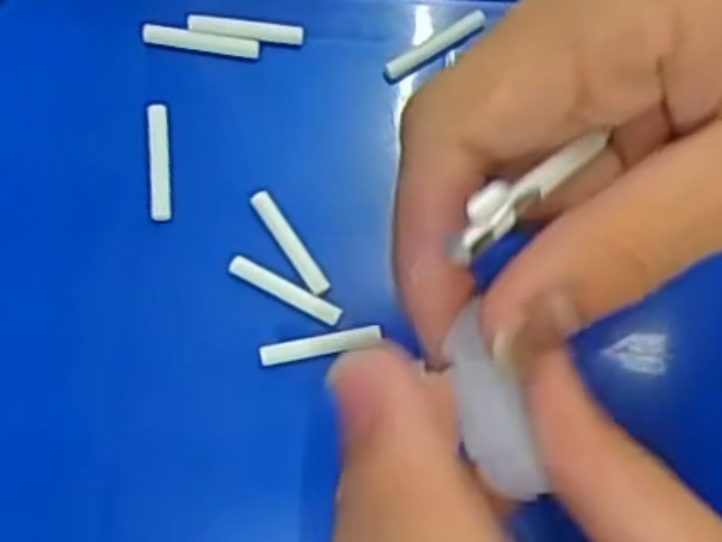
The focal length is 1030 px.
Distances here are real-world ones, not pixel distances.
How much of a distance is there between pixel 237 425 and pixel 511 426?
0.119 m

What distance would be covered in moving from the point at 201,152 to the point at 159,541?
10.9 centimetres

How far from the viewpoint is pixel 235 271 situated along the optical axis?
0.946 feet

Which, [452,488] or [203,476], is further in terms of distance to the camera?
[203,476]

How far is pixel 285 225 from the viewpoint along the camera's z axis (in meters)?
0.291

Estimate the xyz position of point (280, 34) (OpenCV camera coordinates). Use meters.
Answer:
(-0.024, -0.069, 0.304)

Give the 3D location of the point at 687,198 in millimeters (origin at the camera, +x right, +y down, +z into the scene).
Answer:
(56, -12, 177)

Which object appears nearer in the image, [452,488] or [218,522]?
[452,488]

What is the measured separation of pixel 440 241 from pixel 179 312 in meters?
0.123

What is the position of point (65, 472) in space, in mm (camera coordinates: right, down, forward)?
(-81, 56, 283)

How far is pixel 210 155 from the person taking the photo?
0.296m

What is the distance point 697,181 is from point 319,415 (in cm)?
13.6

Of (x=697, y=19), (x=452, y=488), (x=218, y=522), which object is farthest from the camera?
(x=218, y=522)

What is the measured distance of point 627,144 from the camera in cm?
19.6

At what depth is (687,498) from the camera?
181 mm

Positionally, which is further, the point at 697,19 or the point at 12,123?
the point at 12,123

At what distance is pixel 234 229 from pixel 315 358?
0.143ft

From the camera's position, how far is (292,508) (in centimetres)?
27.6

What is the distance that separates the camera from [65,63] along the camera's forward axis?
0.302 meters

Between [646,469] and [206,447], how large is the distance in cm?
13.7

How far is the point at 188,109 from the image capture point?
0.979 feet

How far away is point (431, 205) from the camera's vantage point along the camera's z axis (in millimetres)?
186

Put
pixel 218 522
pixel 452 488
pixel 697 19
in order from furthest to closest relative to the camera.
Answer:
1. pixel 218 522
2. pixel 697 19
3. pixel 452 488
